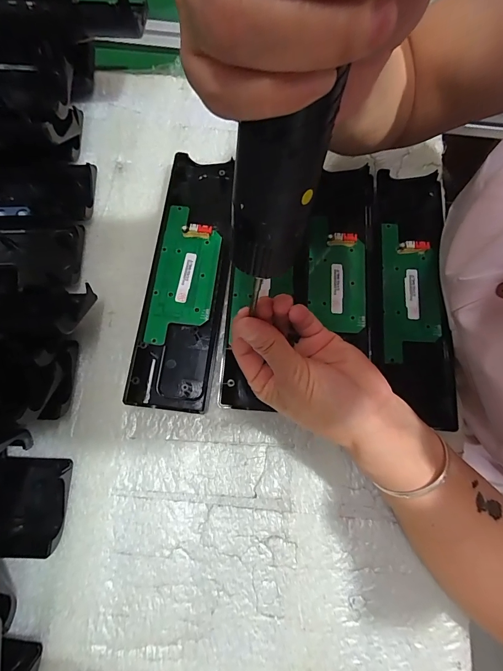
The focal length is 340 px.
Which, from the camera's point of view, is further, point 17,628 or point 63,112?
point 63,112

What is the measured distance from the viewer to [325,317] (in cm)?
31.2

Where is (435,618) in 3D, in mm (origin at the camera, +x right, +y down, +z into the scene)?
(142, 218, 262)

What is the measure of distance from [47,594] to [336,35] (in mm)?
375

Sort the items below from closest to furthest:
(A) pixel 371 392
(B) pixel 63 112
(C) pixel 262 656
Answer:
(A) pixel 371 392, (C) pixel 262 656, (B) pixel 63 112

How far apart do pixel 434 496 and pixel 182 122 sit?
418 mm

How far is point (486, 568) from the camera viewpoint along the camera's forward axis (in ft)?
0.746

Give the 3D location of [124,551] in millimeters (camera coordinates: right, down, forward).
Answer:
(-102, 173, 273)

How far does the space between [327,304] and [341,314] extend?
0.016 metres

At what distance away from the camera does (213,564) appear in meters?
0.270

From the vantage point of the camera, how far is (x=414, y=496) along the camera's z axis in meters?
0.222

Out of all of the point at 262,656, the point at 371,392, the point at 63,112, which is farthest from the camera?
the point at 63,112

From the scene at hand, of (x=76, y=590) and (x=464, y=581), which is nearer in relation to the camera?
(x=464, y=581)

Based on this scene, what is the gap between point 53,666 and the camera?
254mm

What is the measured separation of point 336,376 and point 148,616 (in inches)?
9.28

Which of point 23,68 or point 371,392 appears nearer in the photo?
point 371,392

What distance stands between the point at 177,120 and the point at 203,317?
0.230 metres

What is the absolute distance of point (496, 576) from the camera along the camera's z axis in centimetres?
22.6

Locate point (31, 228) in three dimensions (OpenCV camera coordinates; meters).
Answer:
(-0.213, -0.103, 0.329)

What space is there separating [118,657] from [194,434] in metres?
0.168

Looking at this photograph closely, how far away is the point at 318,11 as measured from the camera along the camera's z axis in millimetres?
82

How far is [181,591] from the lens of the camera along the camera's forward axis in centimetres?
26.6

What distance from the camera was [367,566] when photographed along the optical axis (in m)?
0.273
